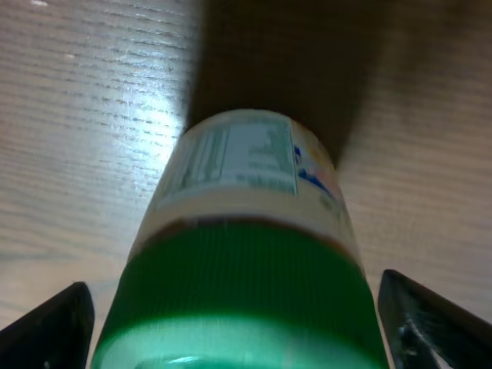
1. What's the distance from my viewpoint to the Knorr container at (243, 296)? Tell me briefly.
6.3 cm or so.
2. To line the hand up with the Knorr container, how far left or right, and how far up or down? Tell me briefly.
Roughly 0.3 cm to the right and 2.5 cm up.
